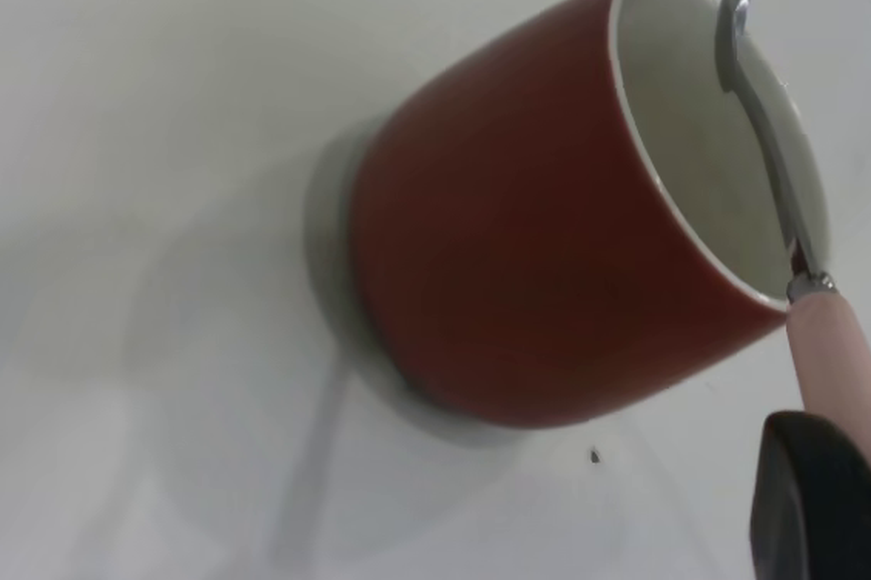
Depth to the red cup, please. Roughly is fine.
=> About 0.19 meters.
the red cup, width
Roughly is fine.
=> I'd put it at 0.10 meters.
